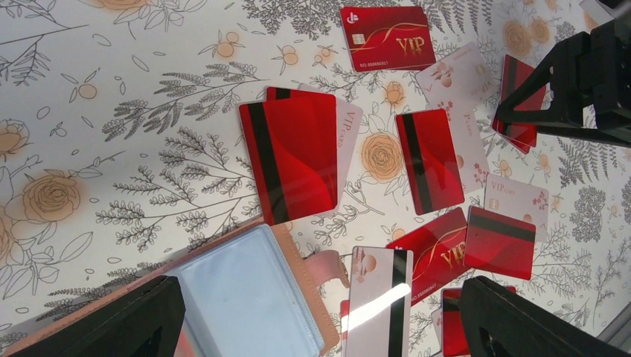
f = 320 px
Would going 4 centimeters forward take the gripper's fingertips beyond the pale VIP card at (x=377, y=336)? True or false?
false
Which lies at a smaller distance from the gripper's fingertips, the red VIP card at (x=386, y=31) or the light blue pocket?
light blue pocket
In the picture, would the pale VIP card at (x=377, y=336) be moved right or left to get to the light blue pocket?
left
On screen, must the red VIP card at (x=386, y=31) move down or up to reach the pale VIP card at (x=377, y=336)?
down
